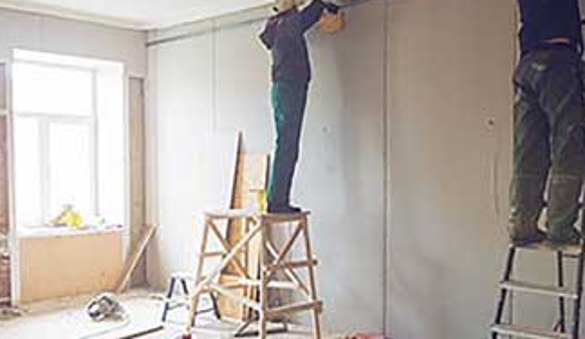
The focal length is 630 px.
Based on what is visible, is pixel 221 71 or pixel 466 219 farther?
pixel 221 71

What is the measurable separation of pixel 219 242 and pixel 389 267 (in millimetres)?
1793

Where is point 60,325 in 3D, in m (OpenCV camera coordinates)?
(-1.86, 1.30, 5.62)

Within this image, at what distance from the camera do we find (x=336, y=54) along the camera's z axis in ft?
16.1

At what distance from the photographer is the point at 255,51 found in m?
5.62

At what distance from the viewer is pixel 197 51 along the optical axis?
627cm

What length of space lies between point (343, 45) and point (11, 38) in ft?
10.2

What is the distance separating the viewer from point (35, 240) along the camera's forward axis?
20.9ft

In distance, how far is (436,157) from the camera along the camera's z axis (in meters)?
4.16

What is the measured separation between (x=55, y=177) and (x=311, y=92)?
9.79ft

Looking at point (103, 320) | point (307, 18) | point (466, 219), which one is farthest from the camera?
point (103, 320)

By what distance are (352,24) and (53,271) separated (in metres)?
3.78

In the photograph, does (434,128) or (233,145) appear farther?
(233,145)

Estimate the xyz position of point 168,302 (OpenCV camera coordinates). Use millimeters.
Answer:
(-993, 1113, 5524)

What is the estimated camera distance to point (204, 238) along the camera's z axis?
5.12 metres

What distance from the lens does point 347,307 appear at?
4.84m

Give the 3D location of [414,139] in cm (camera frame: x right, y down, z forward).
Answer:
(85, -21, 430)

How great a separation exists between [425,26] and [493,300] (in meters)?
1.87

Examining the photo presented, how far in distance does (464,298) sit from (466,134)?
3.52ft

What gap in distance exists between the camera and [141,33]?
6906 millimetres

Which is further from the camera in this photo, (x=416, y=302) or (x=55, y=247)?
(x=55, y=247)

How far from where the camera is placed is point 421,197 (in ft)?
14.0

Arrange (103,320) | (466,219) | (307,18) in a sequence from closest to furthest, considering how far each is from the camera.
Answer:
(466,219) < (307,18) < (103,320)
